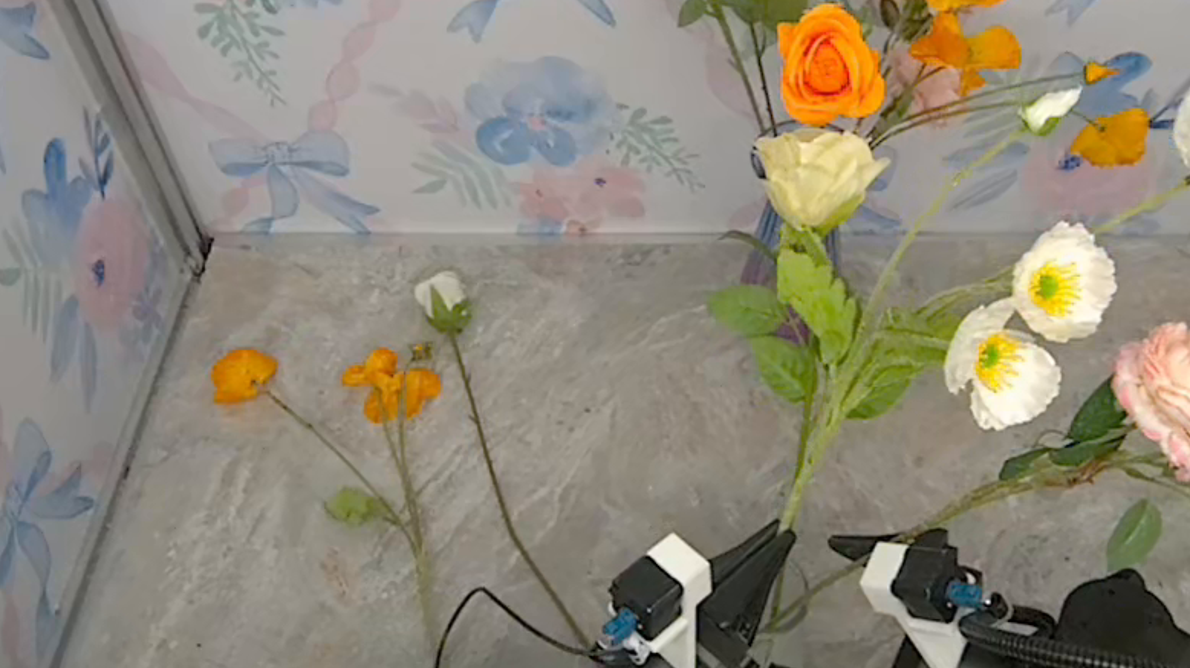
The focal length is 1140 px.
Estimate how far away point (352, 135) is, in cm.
116.8
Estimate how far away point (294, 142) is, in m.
1.177
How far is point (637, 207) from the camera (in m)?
1.239
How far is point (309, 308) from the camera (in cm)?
118.1
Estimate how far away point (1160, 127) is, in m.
1.166
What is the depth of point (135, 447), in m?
1.124
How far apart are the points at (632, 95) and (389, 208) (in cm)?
30.5
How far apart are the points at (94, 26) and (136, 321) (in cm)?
29.9
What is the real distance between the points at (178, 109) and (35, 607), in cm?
49.2
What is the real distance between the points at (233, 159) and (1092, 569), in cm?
93.1
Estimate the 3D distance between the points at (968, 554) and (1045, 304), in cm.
55.5
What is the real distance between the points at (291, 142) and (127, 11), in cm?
19.4
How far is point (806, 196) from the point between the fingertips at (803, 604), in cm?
26.2
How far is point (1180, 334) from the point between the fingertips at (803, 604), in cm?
29.6
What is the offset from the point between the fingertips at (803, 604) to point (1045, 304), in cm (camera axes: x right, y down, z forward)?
7.5, -18.0, -24.5
